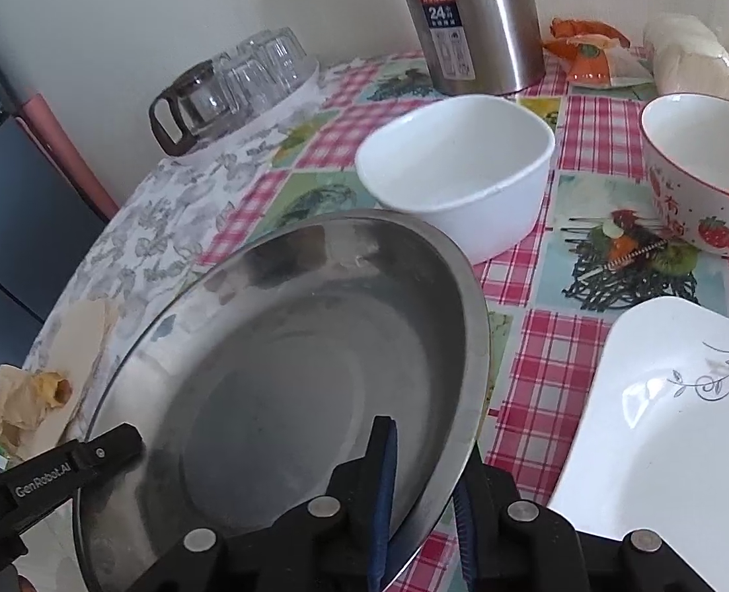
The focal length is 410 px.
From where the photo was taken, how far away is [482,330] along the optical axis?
0.124 meters

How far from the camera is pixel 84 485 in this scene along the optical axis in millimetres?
162

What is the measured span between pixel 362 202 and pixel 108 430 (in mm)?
245

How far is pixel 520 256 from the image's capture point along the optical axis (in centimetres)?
23.1

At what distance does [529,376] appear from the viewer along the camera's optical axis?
0.610 feet

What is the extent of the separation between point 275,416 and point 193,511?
6.9 cm

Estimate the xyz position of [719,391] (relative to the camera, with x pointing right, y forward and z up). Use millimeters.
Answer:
(162, 130, -42)

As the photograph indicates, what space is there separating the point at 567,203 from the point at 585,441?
0.168 meters

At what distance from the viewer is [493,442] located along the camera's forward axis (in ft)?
0.569

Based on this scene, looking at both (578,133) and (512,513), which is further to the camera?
(578,133)

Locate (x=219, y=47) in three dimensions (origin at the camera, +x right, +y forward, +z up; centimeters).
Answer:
(-29.7, 65.1, 48.3)

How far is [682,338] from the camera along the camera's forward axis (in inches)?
5.52

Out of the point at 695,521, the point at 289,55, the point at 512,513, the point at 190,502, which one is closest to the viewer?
the point at 512,513

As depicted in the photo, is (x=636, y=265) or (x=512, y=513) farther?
(x=636, y=265)

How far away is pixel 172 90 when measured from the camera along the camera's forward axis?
49.6cm

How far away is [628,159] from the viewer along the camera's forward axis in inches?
9.60

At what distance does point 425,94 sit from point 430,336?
0.342m

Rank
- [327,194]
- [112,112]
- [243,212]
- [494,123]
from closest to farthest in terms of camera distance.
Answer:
[494,123] < [327,194] < [243,212] < [112,112]

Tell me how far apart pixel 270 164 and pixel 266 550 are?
1.347 ft

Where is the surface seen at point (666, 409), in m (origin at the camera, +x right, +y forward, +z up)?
(0.133, 0.138, -0.049)

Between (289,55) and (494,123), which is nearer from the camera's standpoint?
(494,123)

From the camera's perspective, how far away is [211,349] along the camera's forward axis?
9.28 inches

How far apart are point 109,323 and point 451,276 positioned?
375 mm
